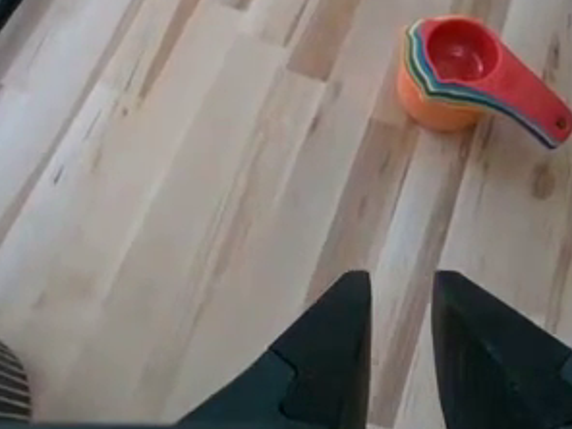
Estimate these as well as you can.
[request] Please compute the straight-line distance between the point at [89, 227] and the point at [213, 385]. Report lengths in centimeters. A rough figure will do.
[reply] 15 centimeters
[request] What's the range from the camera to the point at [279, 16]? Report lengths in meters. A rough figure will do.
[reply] 0.56 meters
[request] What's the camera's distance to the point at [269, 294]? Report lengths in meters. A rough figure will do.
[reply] 0.47 meters
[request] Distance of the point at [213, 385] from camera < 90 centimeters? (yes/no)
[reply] yes
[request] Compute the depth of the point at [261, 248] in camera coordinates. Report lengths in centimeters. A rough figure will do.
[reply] 48 centimeters
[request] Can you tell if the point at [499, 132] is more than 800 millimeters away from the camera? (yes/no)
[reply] no
